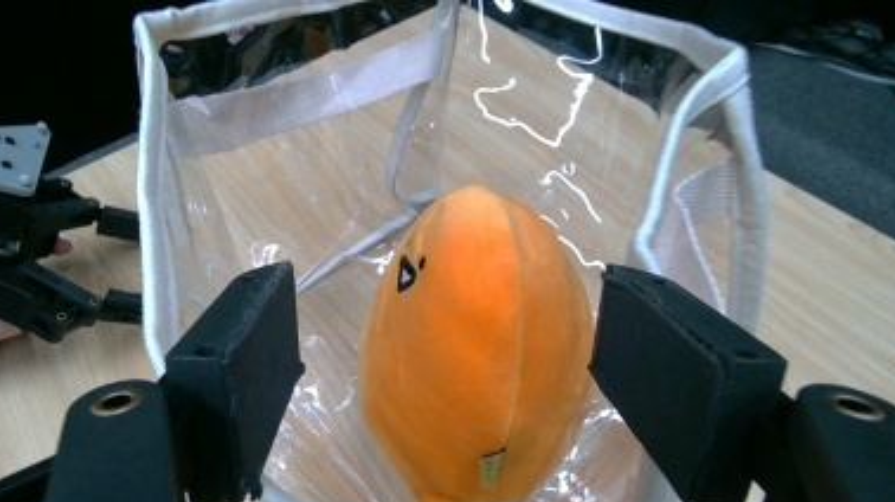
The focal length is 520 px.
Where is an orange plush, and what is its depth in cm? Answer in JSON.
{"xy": [477, 346], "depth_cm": 18.8}
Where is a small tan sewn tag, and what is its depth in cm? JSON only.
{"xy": [491, 465], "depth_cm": 19.8}
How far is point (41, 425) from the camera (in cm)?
31.4
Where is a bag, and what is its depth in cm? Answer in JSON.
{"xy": [332, 110], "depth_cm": 28.7}
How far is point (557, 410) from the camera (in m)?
0.200
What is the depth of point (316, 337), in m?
0.339
